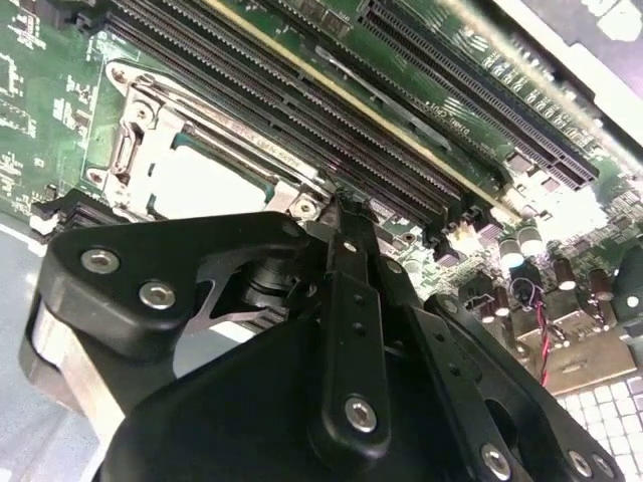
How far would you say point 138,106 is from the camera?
0.460 ft

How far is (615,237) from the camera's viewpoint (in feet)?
0.490

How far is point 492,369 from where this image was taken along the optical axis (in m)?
0.097

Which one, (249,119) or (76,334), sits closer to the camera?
(76,334)

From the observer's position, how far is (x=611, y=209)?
142mm

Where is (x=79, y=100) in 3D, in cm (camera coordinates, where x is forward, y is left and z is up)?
(15.0, 9.1, 5.3)

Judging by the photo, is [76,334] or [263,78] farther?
[263,78]

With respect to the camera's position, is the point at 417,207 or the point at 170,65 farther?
the point at 417,207

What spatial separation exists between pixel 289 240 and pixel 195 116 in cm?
6.8

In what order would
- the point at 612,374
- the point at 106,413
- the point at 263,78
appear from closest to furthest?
the point at 106,413 → the point at 263,78 → the point at 612,374

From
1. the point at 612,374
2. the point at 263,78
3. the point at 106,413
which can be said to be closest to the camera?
the point at 106,413

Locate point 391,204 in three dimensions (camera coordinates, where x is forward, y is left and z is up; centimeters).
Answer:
(15.5, -2.8, 1.4)

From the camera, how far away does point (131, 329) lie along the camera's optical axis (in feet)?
0.215

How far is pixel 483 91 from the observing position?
0.112 meters

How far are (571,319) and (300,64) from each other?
14.5 cm

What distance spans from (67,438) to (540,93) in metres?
0.227

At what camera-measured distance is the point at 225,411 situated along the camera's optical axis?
61mm

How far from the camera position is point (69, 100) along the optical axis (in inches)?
5.96

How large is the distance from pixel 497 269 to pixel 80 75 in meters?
0.181

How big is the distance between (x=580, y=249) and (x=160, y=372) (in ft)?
0.517

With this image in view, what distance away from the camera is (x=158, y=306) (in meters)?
0.069

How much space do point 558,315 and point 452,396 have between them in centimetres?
11.9

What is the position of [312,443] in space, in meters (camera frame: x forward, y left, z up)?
(0.061, 0.001, -0.031)
